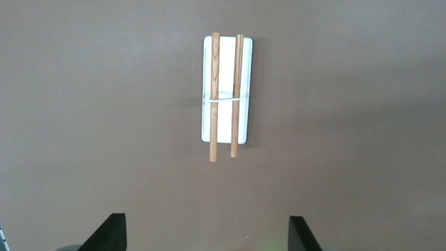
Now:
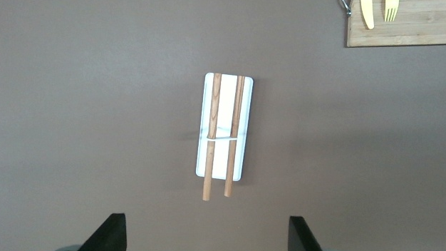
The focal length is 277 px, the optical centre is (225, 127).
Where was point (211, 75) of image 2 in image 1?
[210, 38]
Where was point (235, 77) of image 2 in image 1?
[234, 37]
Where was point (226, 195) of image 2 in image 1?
[233, 155]
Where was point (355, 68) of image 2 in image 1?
[356, 20]
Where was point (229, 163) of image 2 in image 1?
[233, 123]
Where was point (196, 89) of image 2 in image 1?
[196, 54]
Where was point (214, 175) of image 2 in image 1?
[219, 139]
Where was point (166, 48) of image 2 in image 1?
[162, 14]
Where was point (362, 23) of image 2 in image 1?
out of view
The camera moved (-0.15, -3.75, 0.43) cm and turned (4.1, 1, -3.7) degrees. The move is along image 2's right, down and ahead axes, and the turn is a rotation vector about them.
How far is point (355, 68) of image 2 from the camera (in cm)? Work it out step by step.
Match in image 1: (356, 20)
Lens distortion: small
Without the rotation = (356, 20) rotated by (-4.1, -1, 3.7) degrees = (353, 51)
Parallax in y = 51 - 68 = -17 px
Pixels from centre = 51 - 127 = -76 px
Depth = (focal length * move down - pixels from centre * move ahead) / parallax = (277 * (-3.75) - (-76) * 0.43) / (-17) = (-1038.75 - (-32.68)) / (-17) = -1006.07 / (-17) = 59.2 cm
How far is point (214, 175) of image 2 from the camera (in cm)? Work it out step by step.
Match in image 1: (219, 139)
Lens distortion: small
Without the rotation = (219, 139) rotated by (-4.1, -1, 3.7) degrees = (213, 158)
Parallax in y = 158 - 175 = -17 px
Pixels from centre = 158 - 127 = 31 px
Depth = (focal length * move down - pixels from centre * move ahead) / parallax = (277 * (-3.75) - 31 * 0.43) / (-17) = (-1038.75 - 13.33) / (-17) = -1052.08 / (-17) = 61.9 cm
